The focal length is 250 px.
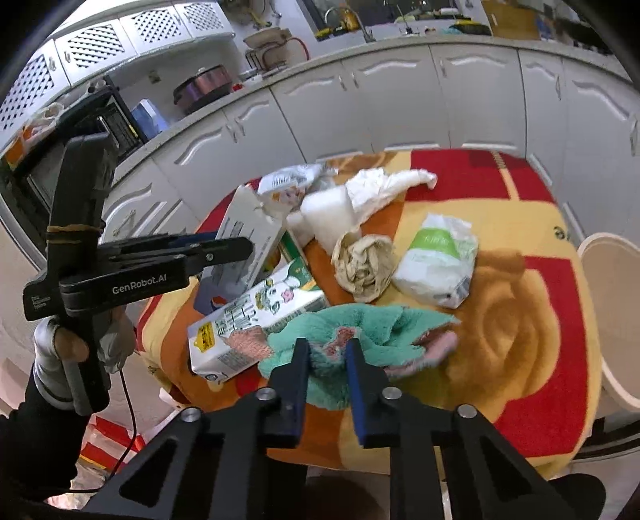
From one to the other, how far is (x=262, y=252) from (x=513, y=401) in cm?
20.8

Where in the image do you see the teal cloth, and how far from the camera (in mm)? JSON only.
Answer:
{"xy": [360, 324], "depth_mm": 137}

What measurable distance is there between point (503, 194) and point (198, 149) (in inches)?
39.34

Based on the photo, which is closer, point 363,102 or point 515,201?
point 515,201

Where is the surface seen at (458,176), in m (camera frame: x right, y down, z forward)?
(0.169, -0.133, 0.250)

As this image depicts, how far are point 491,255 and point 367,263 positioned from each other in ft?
0.368

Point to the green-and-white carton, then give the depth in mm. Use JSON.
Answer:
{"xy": [256, 320], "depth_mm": 171}

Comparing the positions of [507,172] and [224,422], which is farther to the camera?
[507,172]

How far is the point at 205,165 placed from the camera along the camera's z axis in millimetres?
824

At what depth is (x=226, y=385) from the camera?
191mm

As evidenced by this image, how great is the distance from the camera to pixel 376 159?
13.46 inches

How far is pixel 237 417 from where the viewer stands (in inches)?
2.54

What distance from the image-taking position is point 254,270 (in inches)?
7.73

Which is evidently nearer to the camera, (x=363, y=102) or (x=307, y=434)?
(x=307, y=434)

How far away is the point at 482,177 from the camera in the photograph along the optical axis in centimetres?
23.4

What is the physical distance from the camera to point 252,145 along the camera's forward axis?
1047 millimetres

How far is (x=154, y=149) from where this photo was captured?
23.67 inches

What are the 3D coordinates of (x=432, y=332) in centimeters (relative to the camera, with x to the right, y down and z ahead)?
(6.3, 2.8, 13.0)

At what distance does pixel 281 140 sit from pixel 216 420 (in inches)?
58.18
